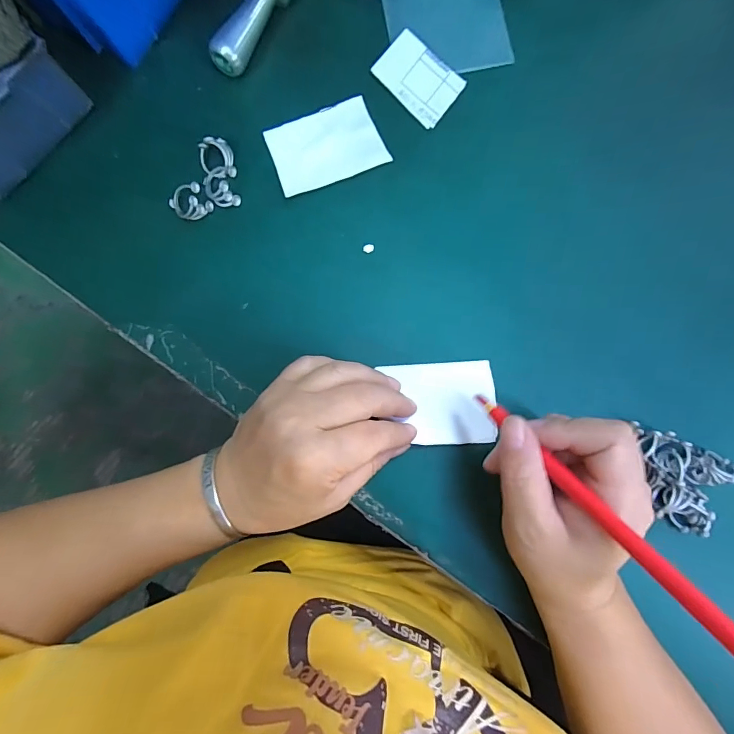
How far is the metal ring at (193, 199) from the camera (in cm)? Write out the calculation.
Edge pixels: (178, 186), (200, 219)
Real size ≈ 2.6 cm
Apparent size = √((200 - 178)² + (219 - 186)²) = 40 px
Focal length ≈ 390 px
Depth = focal length · real size / apparent size = 390 · 2.6 / 40 = 25.4 cm
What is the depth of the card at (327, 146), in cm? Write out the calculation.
Edge pixels: (274, 166), (376, 127)
Real size ≈ 7.2 cm
Apparent size = √((376 - 274)² + (166 - 127)²) = 109 px
Depth = focal length · real size / apparent size = 390 · 7.2 / 109 = 25.8 cm
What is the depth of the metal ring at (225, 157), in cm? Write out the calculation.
Edge pixels: (218, 137), (218, 177)
Real size ≈ 2.6 cm
Apparent size = 177 - 137 = 40 px
Depth = focal length · real size / apparent size = 390 · 2.6 / 40 = 25.4 cm
